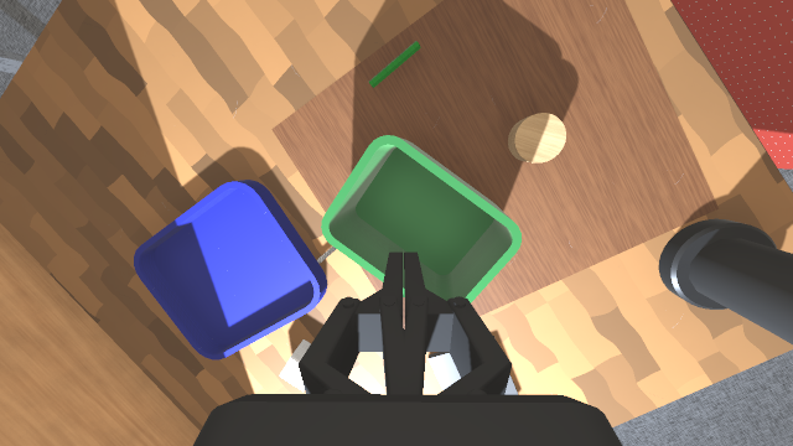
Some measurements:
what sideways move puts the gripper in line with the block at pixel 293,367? Left: 0.132 meters
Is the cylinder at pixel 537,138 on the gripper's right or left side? Right
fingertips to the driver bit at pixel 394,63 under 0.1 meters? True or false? False
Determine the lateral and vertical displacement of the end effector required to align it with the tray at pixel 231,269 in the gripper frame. Left: 0.221 meters, down: 0.149 meters
